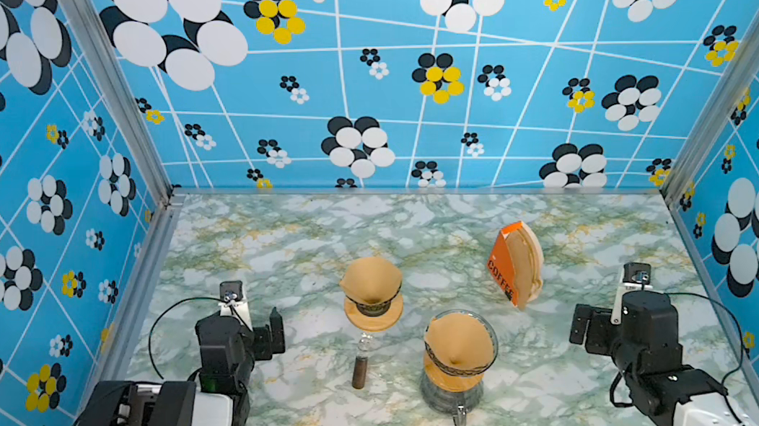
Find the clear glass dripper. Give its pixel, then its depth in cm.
(462, 342), 82.9 cm
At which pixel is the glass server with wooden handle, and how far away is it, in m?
(360, 366), 0.878 m
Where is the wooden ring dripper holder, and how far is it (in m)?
(384, 322), 0.880 m
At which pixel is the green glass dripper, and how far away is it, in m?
(367, 309), 0.898 m
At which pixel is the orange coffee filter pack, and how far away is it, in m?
(516, 254), 1.023 m
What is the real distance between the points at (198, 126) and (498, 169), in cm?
67.5
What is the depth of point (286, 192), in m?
1.232
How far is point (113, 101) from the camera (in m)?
1.043
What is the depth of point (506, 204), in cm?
120.9
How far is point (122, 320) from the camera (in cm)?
107.5
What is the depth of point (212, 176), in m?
1.246
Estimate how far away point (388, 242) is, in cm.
113.7
